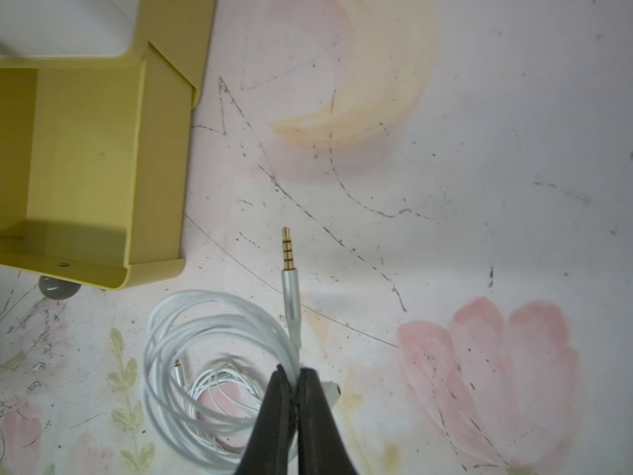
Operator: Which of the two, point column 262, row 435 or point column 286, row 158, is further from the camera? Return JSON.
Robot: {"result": "point column 286, row 158"}
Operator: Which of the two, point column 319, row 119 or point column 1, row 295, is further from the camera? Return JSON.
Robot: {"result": "point column 1, row 295"}
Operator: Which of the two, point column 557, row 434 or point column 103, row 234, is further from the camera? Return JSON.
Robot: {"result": "point column 103, row 234"}
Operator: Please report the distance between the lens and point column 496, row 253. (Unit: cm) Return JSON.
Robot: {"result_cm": 19.0}
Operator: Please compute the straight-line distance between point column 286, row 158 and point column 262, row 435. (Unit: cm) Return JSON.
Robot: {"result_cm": 18.2}
